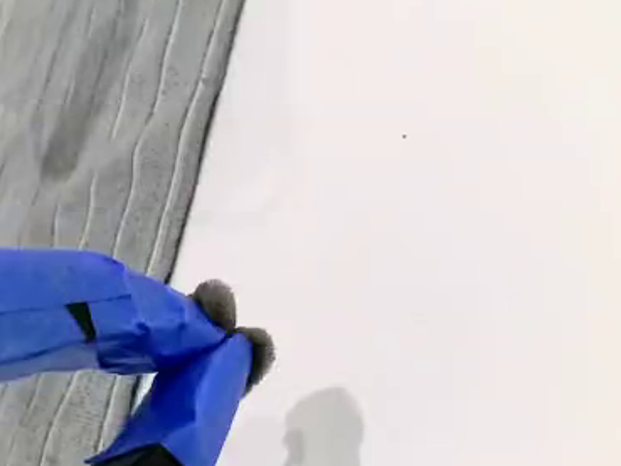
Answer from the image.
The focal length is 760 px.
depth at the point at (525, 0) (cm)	15.3
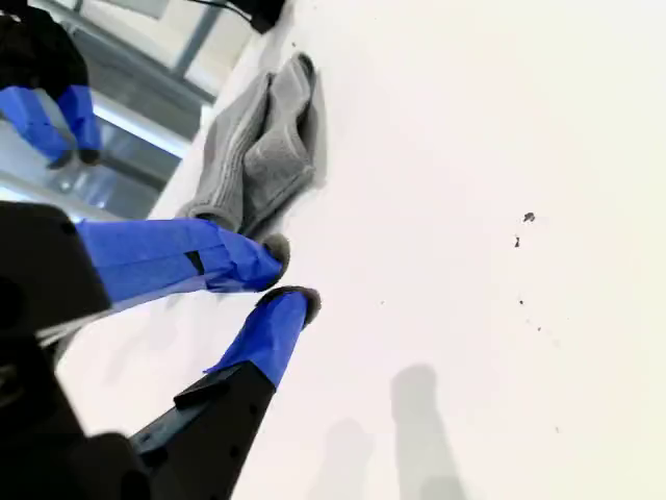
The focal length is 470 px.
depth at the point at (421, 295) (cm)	18.4
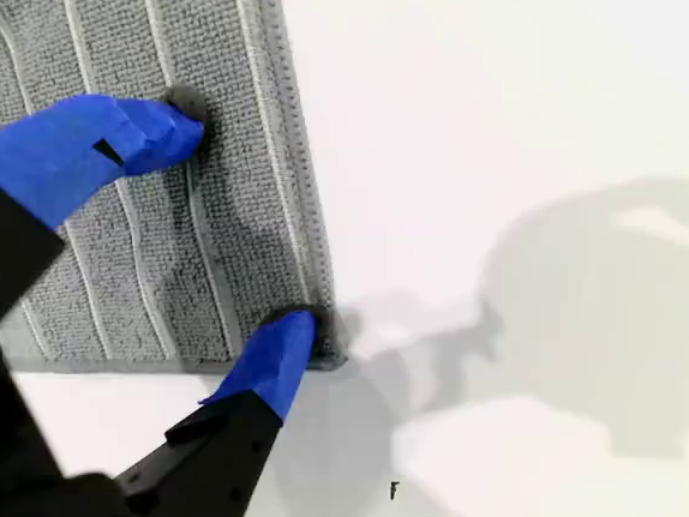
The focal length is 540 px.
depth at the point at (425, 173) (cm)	12.8
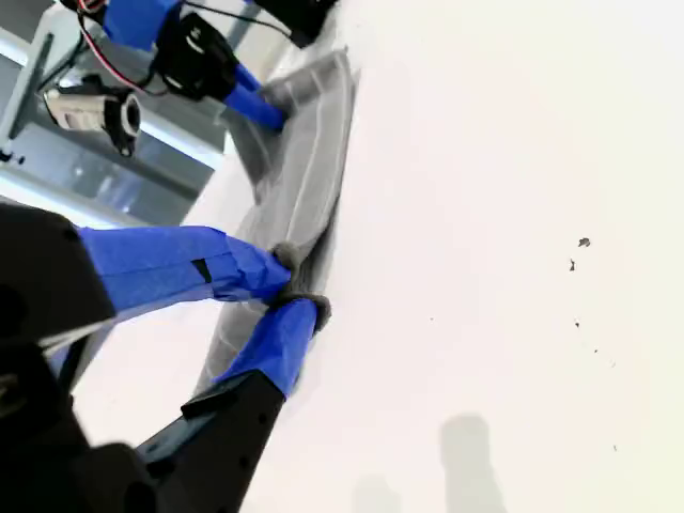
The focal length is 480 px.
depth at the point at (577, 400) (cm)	14.3
